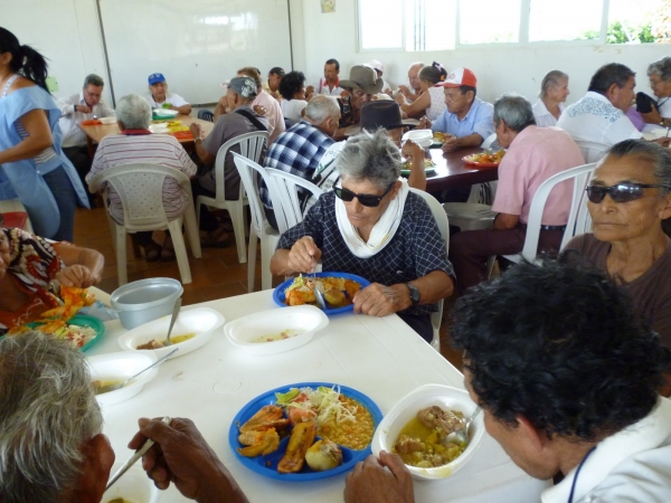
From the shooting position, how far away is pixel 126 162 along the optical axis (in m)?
3.69

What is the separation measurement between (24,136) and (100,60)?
5.63m

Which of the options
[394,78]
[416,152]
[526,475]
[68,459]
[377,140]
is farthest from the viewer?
[394,78]

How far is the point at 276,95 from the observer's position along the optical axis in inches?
292

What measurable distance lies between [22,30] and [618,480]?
843 cm

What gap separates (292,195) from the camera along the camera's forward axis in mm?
2994

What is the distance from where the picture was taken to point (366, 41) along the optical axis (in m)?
8.05

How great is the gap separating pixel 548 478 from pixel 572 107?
3.39m

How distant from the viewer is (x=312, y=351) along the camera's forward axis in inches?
58.3

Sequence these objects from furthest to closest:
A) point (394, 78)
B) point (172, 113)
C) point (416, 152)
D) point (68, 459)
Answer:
point (394, 78) → point (172, 113) → point (416, 152) → point (68, 459)

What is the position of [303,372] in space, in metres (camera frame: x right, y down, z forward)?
(-0.08, 0.31, 1.38)

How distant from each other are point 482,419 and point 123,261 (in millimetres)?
3283

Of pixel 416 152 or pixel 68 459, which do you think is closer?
pixel 68 459

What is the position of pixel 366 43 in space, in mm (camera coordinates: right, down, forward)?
(461, -3127, 8047)

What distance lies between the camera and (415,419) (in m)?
1.18

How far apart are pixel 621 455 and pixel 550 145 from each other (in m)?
2.38

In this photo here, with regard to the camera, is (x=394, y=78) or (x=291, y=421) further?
(x=394, y=78)

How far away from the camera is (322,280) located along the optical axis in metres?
1.83

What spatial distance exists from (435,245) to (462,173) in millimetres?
1423

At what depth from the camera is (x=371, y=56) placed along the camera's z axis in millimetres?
7945

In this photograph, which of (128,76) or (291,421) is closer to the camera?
(291,421)

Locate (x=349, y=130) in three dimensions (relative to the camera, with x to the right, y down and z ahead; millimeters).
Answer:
(124, -1074, 4750)

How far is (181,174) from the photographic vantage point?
378 centimetres
